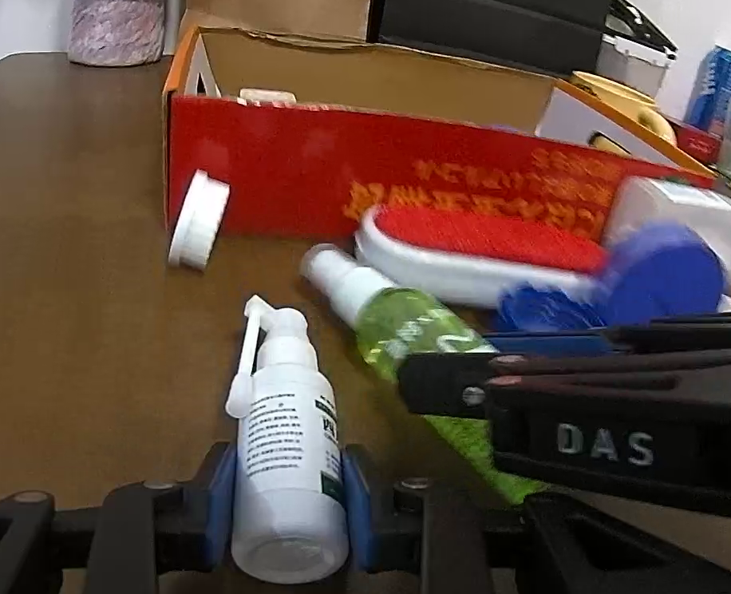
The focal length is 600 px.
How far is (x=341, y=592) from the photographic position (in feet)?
0.464

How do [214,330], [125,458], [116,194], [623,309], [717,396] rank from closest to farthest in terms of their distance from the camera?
[717,396], [125,458], [214,330], [623,309], [116,194]

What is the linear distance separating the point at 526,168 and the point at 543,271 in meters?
0.064

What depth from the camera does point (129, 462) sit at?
16.2 centimetres

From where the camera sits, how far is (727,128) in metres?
0.663

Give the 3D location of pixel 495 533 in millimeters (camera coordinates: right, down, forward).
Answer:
(24, 41, 97)

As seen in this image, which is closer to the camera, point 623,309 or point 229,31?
point 623,309

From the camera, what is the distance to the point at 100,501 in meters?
0.147

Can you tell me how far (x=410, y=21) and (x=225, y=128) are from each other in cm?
39.9

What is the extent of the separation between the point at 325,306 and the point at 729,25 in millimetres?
833

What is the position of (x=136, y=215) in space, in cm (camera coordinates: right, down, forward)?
(-11.7, -4.2, 28.8)

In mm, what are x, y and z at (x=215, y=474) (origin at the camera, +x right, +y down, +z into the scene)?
(-32, 38, 120)

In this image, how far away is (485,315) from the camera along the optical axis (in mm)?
262

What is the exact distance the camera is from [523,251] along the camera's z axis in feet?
0.866

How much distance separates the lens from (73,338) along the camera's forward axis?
0.202 meters

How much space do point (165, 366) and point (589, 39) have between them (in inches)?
23.45

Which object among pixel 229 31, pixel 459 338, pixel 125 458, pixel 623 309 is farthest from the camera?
pixel 229 31

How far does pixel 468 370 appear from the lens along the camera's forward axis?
0.152m

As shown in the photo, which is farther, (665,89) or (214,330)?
(665,89)

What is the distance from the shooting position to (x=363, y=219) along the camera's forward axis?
10.57 inches

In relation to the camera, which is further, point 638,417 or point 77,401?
point 77,401

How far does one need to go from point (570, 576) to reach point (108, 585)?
6.1 cm

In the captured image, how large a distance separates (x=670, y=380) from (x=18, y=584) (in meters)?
0.110
